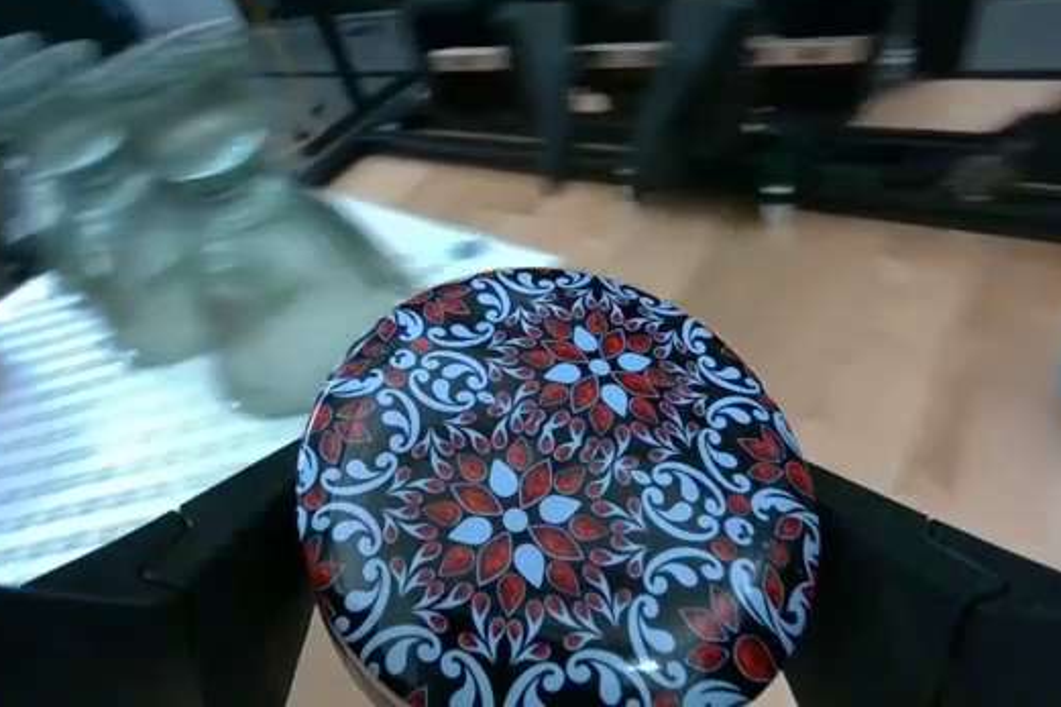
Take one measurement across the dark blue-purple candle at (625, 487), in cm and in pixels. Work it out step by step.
True size: about 5.8 cm
Edges: (296, 487), (813, 487)
Size in pixels = 813 - 296 = 517 px
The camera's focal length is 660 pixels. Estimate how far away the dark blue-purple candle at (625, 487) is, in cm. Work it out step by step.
Distance = focal length * true size / size in pixels = 660 * 5.8 / 517 = 7.4 cm
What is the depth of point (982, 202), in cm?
36.3
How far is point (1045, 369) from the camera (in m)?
0.303
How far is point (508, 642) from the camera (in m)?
0.064
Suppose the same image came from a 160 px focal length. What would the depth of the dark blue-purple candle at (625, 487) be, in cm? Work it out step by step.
Distance = focal length * true size / size in pixels = 160 * 5.8 / 517 = 1.8 cm
